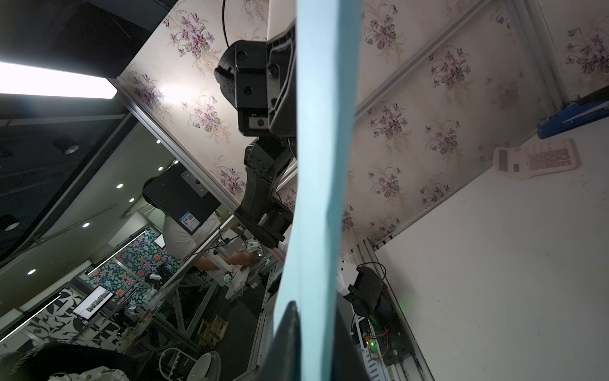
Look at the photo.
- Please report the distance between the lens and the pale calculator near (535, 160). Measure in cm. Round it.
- 55 centimetres
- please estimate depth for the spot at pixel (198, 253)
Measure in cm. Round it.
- 89 centimetres
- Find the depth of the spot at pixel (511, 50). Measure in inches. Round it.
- 25 inches
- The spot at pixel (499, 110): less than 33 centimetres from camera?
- no
